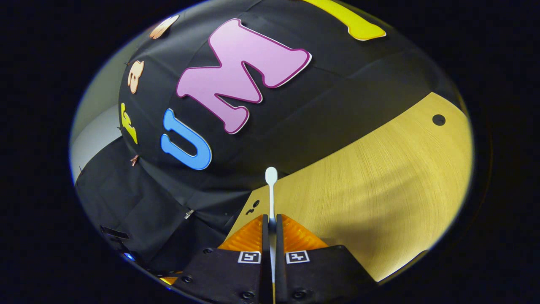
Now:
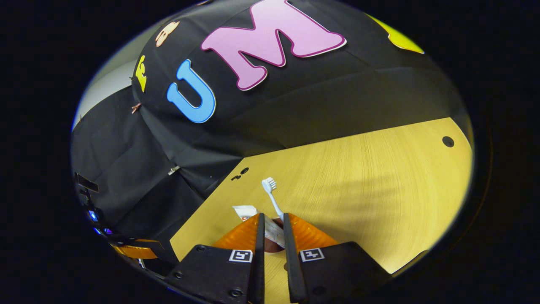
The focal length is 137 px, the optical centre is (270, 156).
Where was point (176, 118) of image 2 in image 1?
[177, 167]
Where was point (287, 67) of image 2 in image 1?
[265, 101]
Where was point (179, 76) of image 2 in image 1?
[166, 127]
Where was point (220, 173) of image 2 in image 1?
[233, 209]
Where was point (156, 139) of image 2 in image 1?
[163, 187]
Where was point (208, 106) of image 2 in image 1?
[204, 153]
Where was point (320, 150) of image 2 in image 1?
[320, 168]
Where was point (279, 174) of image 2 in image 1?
[289, 200]
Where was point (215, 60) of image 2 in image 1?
[195, 106]
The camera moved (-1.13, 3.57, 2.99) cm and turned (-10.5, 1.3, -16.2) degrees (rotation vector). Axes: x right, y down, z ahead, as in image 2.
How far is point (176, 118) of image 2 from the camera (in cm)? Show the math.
In image 1: (177, 167)
Lens distortion: too large to triangulate
Depth by eye ~ 65.2 cm
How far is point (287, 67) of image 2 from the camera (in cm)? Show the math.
In image 1: (265, 101)
Lens distortion: too large to triangulate
Depth by eye ~ 28.9 cm
